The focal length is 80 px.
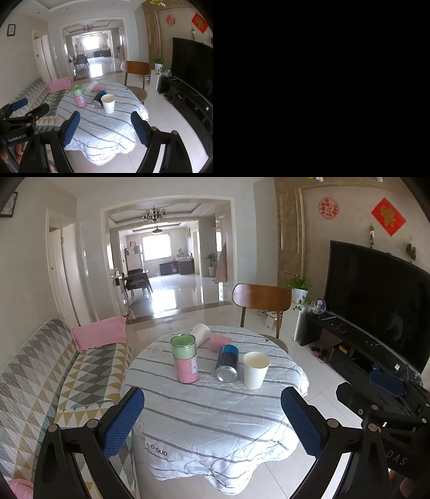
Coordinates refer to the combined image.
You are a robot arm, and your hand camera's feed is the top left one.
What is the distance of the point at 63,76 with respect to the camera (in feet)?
8.861

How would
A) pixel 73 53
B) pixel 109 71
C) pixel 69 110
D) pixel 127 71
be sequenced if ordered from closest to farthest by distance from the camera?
pixel 69 110 → pixel 127 71 → pixel 109 71 → pixel 73 53

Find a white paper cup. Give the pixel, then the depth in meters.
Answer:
(108, 103), 0.383 meters

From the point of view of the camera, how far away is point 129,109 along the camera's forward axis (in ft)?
1.423

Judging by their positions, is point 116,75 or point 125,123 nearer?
point 125,123

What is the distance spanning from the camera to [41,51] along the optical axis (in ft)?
6.121

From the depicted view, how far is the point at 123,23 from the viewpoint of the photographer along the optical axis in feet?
6.991

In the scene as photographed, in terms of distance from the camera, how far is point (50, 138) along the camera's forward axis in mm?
65

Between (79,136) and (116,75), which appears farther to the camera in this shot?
(116,75)

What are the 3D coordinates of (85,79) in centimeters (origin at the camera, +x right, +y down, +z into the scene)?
(-76.7, -47.7, 310.6)

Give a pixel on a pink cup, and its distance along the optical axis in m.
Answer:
(100,89), 0.575 m

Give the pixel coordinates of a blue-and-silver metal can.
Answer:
[99, 99]

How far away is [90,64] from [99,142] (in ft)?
15.861

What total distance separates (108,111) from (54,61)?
9.457 ft

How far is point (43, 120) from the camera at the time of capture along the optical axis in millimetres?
834

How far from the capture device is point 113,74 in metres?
3.120

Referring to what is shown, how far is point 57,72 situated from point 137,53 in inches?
121.18

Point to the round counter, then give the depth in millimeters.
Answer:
[101,125], 368 millimeters

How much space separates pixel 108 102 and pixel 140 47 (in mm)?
3008

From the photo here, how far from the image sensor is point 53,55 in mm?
2235

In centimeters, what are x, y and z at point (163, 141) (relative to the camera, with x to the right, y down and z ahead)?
(6.8, 5.8, 6.3)
